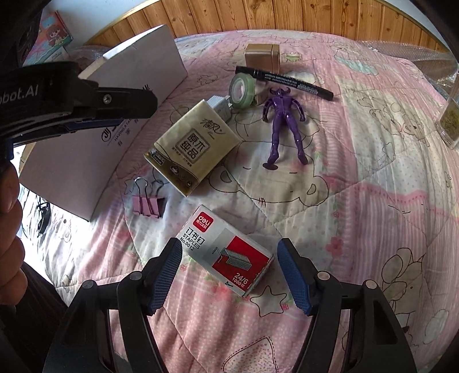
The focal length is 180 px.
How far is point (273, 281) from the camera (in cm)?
12.0
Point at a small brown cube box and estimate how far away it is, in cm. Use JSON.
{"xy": [260, 56], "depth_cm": 20.2}
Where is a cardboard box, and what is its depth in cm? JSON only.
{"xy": [238, 262], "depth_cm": 11.6}
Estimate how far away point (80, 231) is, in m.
0.177
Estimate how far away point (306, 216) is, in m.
0.135
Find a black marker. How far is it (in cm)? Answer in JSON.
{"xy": [258, 74], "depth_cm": 18.1}
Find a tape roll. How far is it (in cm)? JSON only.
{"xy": [243, 83], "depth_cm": 17.9}
